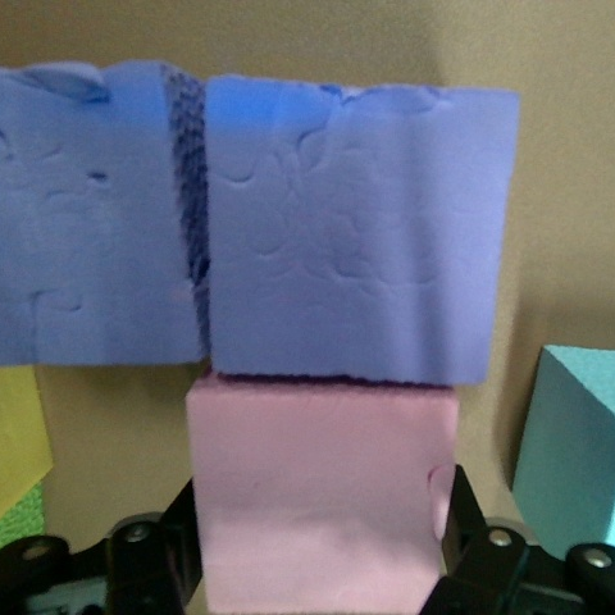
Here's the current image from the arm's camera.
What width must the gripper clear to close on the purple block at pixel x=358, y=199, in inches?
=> 2.2in
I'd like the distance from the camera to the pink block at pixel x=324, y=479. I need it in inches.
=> 4.7in
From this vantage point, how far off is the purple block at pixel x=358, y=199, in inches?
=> 3.7in
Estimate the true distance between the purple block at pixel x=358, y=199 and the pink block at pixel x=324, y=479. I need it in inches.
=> 2.6in
